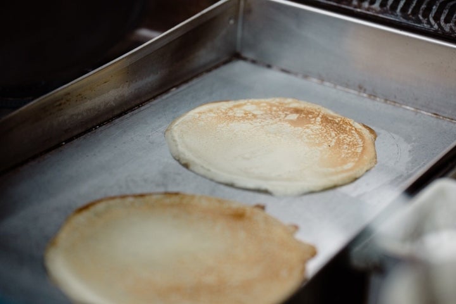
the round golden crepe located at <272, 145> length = 190mm.
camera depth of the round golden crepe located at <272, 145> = 802mm.
